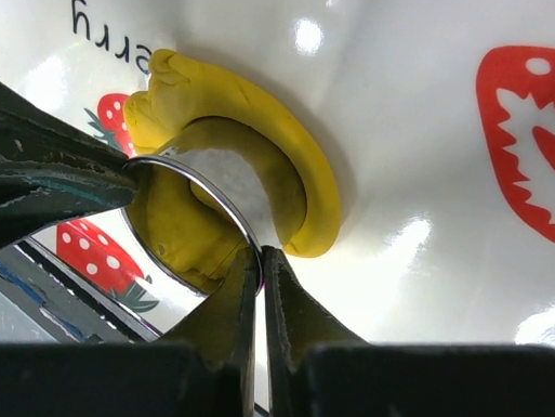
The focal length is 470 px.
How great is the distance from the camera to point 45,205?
0.132 metres

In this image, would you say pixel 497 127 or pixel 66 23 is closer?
pixel 497 127

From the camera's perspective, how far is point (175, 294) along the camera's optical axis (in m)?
0.257

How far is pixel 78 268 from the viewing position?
28.0cm

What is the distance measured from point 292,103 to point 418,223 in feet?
0.176

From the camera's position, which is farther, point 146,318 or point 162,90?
point 146,318

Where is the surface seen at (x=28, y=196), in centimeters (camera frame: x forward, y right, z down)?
(12.4, -6.7, -0.3)

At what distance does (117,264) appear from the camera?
0.267 meters

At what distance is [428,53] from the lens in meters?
0.115

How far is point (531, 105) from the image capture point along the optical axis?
109 mm

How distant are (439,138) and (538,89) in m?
0.026

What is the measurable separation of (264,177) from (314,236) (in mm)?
32

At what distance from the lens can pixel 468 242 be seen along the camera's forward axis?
14.0cm

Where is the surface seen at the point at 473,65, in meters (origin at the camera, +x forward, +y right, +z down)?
(0.111, 0.046, -0.034)

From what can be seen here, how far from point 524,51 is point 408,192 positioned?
50 millimetres

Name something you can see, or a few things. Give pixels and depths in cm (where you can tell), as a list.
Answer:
- ring (201, 174)
- outer dough (288, 150): 14.7 cm

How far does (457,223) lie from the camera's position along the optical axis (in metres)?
0.138

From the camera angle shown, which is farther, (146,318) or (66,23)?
(146,318)
